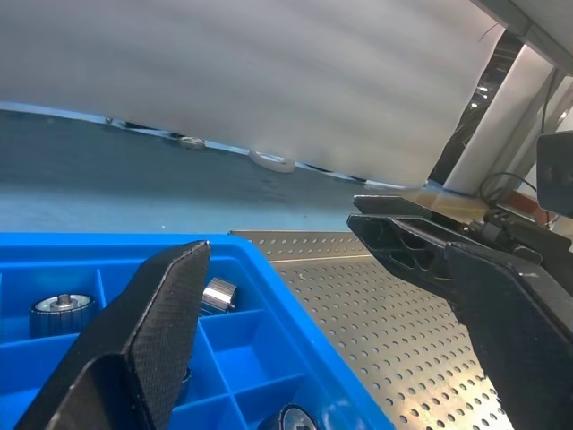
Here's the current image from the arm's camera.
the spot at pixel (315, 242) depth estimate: 0.42 m
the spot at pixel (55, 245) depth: 0.21 m
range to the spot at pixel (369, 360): 0.30 m
